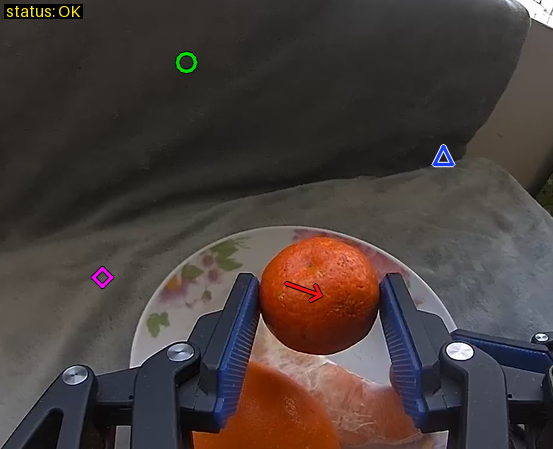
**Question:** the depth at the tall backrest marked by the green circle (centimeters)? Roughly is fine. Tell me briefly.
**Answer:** About 21 cm.

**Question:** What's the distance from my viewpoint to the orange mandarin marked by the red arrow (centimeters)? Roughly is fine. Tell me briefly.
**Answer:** I'd estimate 10 cm.

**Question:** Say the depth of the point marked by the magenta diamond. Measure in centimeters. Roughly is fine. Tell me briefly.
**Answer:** I'd say 21 cm.

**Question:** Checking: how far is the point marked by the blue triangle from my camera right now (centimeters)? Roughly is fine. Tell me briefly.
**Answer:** Somewhere near 37 cm.

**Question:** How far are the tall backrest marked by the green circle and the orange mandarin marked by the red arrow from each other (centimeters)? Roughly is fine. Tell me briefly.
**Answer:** Best guess: 17 cm.

